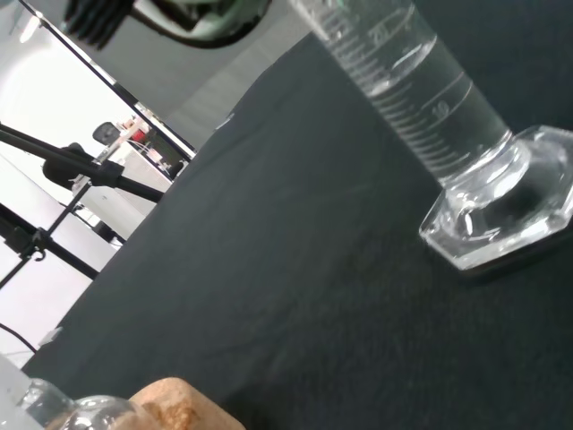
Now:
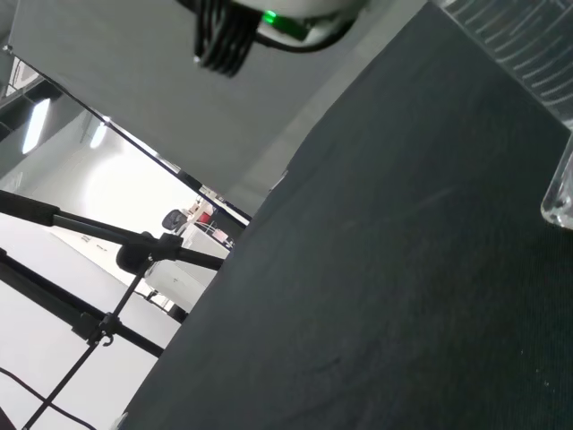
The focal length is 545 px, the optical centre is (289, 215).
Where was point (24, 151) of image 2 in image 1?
out of view
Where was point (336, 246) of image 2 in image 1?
[272, 211]
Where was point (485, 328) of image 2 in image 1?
[370, 305]
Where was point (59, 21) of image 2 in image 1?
out of view
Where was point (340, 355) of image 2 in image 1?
[266, 307]
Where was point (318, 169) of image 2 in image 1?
[263, 125]
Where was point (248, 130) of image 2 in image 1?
[195, 55]
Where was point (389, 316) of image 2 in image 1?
[307, 283]
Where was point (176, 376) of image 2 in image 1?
[113, 301]
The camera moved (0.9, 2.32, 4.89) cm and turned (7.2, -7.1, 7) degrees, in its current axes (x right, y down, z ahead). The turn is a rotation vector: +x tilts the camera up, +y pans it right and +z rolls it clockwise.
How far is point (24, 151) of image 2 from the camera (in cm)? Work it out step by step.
In image 1: out of view, so can't triangulate
Depth ≈ 672.2 cm
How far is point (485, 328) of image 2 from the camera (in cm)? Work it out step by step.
In image 1: (370, 305)
Lens distortion: small
Corrected for the turn = (370, 305) rotated by (-7.2, 7.1, -7) degrees = (459, 365)
Parallax in y = 365 - 328 = 37 px
Pixels from centre = 365 - 215 = 150 px
Depth = (focal length · move down - pixels from centre · move ahead) / parallax = (545 · 2.32 - 150 · 4.89) / 37 = (1264.4 - 733.5) / 37 = 530.9 / 37 = 14.3 cm
